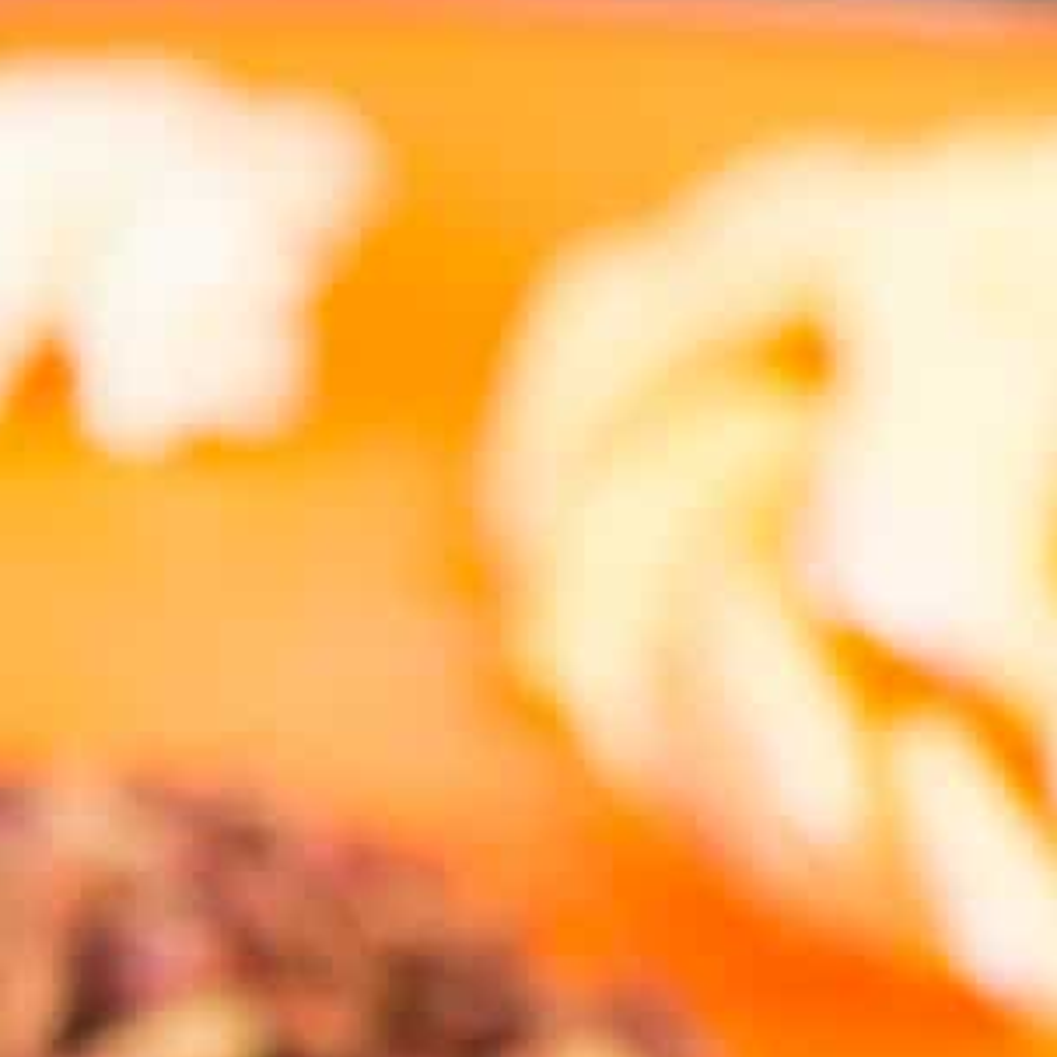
camera-to-sliced fruit at pixel 778,743 distance	30.7 inches
the spot at pixel 715,1 z distance from camera	38.4 inches
the spot at pixel 36,831 / the sliced fruit at pixel 778,743 distance	3.3 inches
measured depth of the spot at pixel 36,831	31.2 inches
the spot at pixel 435,103 z distance from camera	37.7 inches
depth of the spot at pixel 694,330	34.4 inches
